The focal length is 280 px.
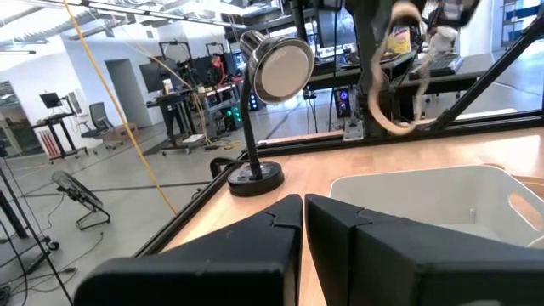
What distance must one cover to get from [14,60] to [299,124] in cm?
485.7

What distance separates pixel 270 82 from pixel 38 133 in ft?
19.424

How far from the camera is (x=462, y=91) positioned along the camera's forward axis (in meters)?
0.995

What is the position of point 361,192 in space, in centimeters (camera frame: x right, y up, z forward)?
(12.1, -5.0, 37.9)

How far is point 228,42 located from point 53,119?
132.77 inches

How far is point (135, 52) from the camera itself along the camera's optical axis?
5.086 metres

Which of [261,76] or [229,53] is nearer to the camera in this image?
[261,76]

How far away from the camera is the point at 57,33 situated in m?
4.687

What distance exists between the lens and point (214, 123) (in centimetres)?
440.1

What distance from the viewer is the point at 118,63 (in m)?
5.068

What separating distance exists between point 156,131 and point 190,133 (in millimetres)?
1161

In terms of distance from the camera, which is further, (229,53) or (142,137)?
(142,137)

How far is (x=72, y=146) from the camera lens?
16.310 feet

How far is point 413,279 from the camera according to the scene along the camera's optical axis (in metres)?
0.046

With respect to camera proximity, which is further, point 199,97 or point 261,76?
point 199,97

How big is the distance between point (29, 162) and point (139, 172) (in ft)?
8.220

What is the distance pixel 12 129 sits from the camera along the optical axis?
4523 mm

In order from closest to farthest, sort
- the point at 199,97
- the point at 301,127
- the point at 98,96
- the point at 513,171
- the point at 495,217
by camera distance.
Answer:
1. the point at 495,217
2. the point at 513,171
3. the point at 301,127
4. the point at 199,97
5. the point at 98,96

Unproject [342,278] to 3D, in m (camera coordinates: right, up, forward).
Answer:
(0.019, -0.034, 0.075)

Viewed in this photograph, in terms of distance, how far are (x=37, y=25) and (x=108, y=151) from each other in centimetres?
232.2

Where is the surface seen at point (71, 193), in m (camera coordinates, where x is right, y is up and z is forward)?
(-1.938, -0.359, 2.608)

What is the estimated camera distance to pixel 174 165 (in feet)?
12.632

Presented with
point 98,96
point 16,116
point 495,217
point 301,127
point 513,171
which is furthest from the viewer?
point 98,96
